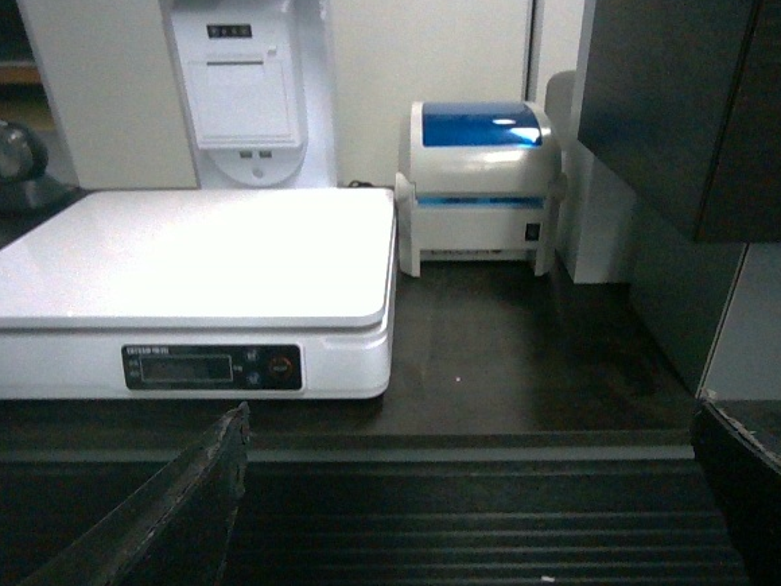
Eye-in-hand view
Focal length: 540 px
[request] After a 100 mm push forward along its pointing axis, is the end effector still shy of the black checkout? Reply YES or NO.
[reply] YES
[request] The black checkout, left of the hand or right of it?
[reply] right
